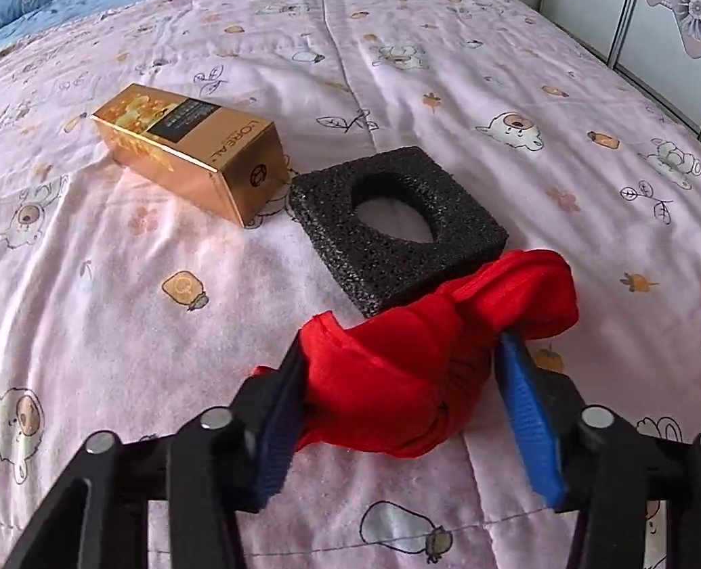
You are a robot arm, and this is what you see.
How far does pixel (555, 463) lie from the point of view of this shot? A rough figure will do. Reply in plain English.
Answer:
In camera coordinates, pixel (555, 463) has a depth of 7 centimetres.
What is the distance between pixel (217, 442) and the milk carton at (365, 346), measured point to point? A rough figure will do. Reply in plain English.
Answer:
I don't see a milk carton.
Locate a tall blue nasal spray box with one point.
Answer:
I can't spot any tall blue nasal spray box.
Compared with pixel (296, 269), is pixel (484, 75) farther from the camera?
Answer:
yes
Locate a gold carton and estimate the distance from the camera (centimetres).
Answer:
(189, 152), 16 centimetres
